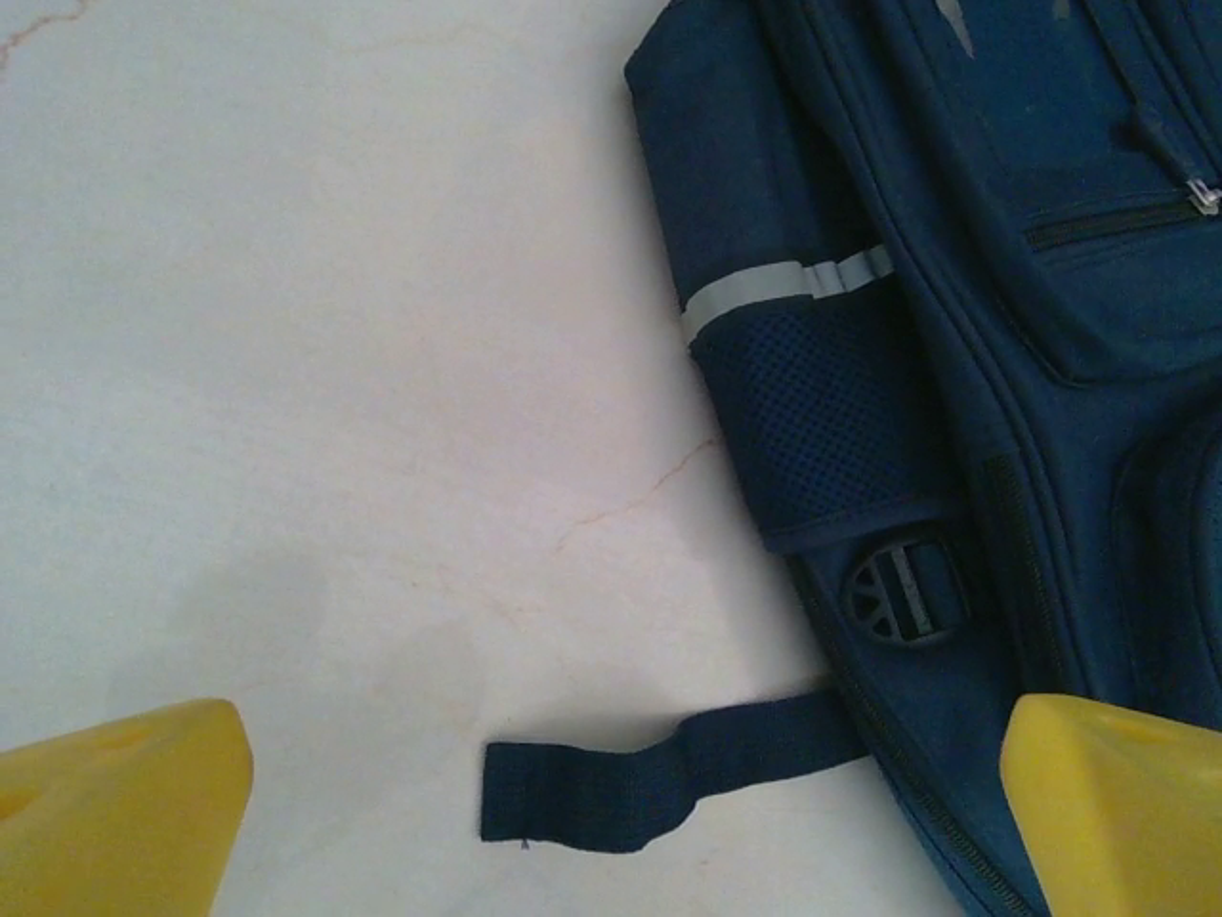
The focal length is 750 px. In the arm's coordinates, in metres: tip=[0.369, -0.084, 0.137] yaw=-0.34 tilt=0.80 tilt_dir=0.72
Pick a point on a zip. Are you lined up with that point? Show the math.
Zip: at (860, 698)
Spot straight below the gripper: (423, 681)
Error right in the picture ≈ 0.123 m
Error up in the picture ≈ -0.009 m
Picture right, in the arm's axes = (cos(yaw), sin(yaw)) = (cos(-0.34), sin(-0.34)) = (0.943, -0.333)
Picture up, in the arm's axes = (-sin(yaw), cos(yaw)) = (0.333, 0.943)
Move = error right × picture right + error up × picture up = 0.123 × (0.943, -0.333) + (-0.009) × (0.333, 0.943) = (0.113, -0.049) m
Goal = tip + move = (0.369, -0.084) + (0.113, -0.049) = (0.482, -0.133) m
Length of the move = √(0.113² + (-0.049)²) = 0.123 m
Lined up (within 0.02 m)? 0.123 ≥ 0.02, so no
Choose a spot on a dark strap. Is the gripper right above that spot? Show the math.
Dark strap: at (587, 801)
Spot straight below the gripper: (423, 681)
Error right in the picture ≈ 0.041 m
Error up in the picture ≈ -0.031 m
Picture right, in the arm's axes = (cos(yaw), sin(yaw)) = (cos(-0.34), sin(-0.34)) = (0.943, -0.333)
Picture up, in the arm's axes = (-sin(yaw), cos(yaw)) = (0.333, 0.943)
Move = error right × picture right + error up × picture up = 0.041 × (0.943, -0.333) + (-0.031) × (0.333, 0.943) = (0.028, -0.043) m
Goal = tip + move = (0.369, -0.084) + (0.028, -0.043) = (0.397, -0.127) m
Length of the move = √(0.028² + (-0.043)²) = 0.051 m
Lined up (within 0.02 m)? 0.051 ≥ 0.02, so no
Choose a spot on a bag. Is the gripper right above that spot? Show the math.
Bag: at (940, 209)
Spot straight below the gripper: (423, 681)
Error right in the picture ≈ 0.120 m
Error up in the picture ≈ 0.126 m
Picture right, in the arm's axes = (cos(yaw), sin(yaw)) = (cos(-0.34), sin(-0.34)) = (0.943, -0.333)
Picture up, in the arm's axes = (-sin(yaw), cos(yaw)) = (0.333, 0.943)
Move = error right × picture right + error up × picture up = 0.120 × (0.943, -0.333) + 0.126 × (0.333, 0.943) = (0.155, 0.079) m
Goal = tip + move = (0.369, -0.084) + (0.155, 0.079) = (0.524, -0.005) m
Length of the move = √(0.155² + 0.079²) = 0.174 m
Lined up (within 0.02 m)? 0.174 ≥ 0.02, so no
